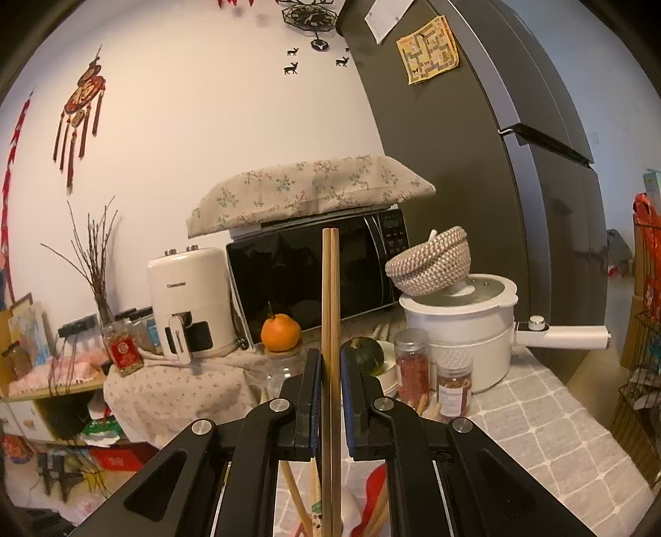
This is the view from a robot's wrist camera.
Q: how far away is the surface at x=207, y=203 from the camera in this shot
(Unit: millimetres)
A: 457
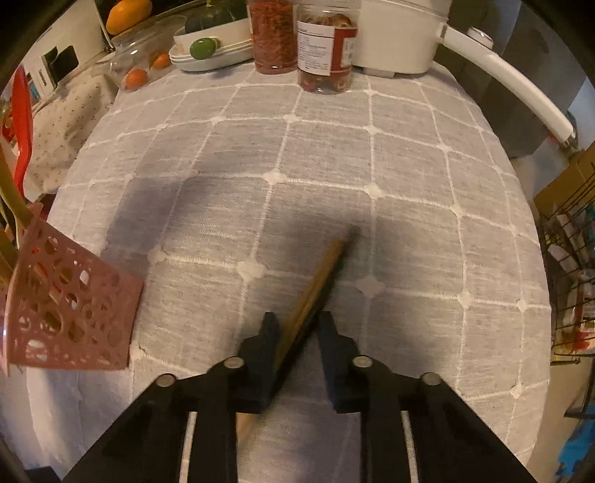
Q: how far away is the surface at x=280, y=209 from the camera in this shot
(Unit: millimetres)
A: 148
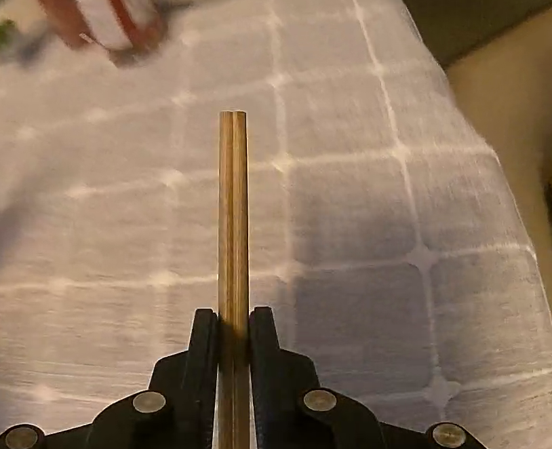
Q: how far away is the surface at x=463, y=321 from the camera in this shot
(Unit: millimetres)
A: 190
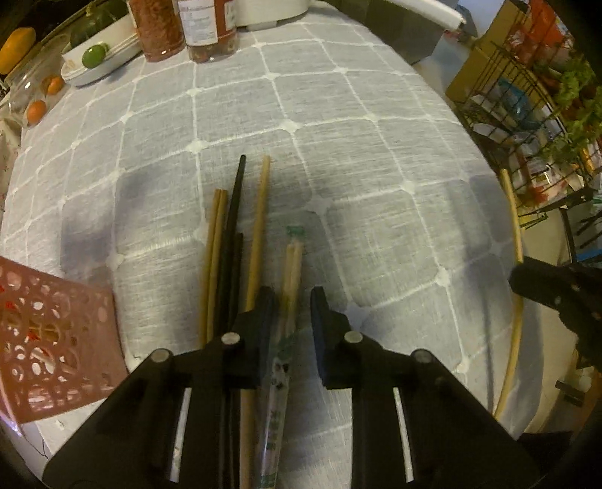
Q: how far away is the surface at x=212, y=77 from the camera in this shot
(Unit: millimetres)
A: 176
